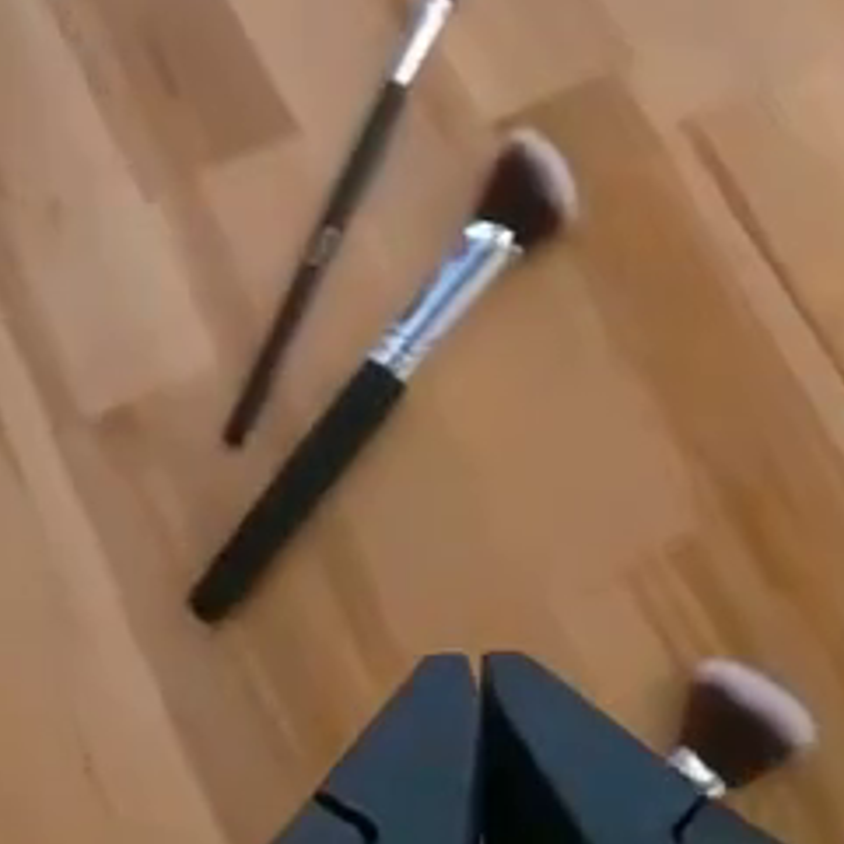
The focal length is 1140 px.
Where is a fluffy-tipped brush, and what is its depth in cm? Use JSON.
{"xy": [744, 716], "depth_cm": 24.5}
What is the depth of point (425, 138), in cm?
28.9
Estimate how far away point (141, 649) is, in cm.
25.2
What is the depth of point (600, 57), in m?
0.296
